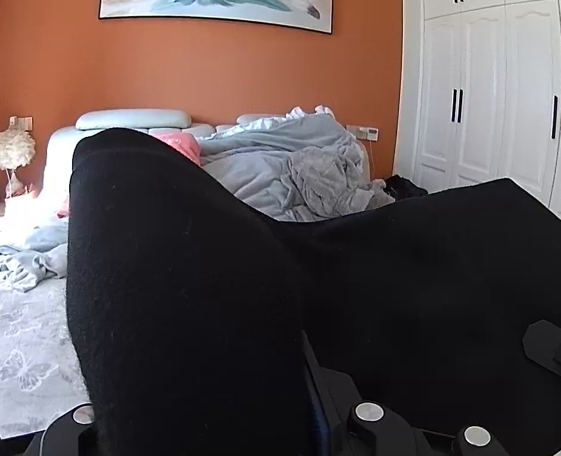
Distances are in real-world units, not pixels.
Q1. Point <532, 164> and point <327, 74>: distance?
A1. approximately 1.359 m

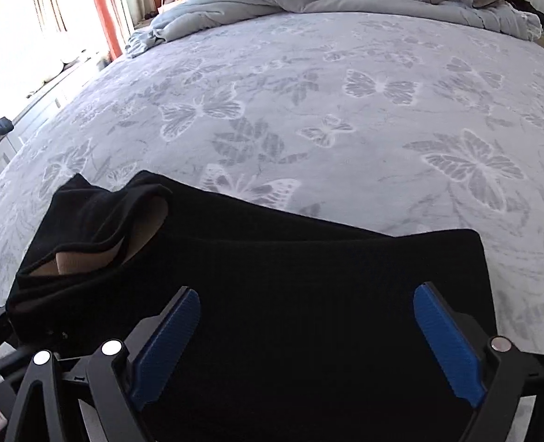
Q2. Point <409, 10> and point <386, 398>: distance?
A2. approximately 1.116 m

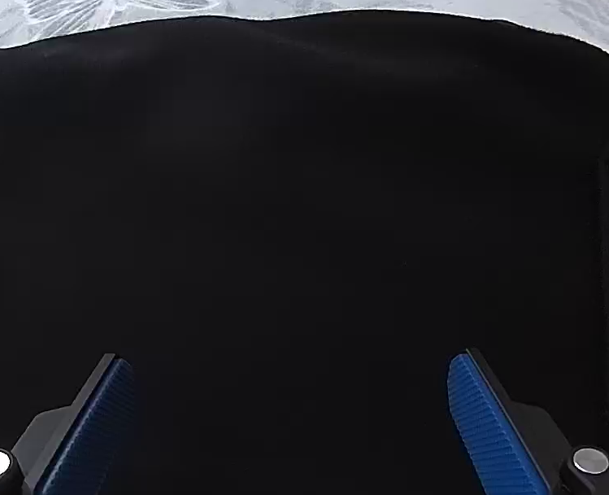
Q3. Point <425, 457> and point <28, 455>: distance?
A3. approximately 0.103 m

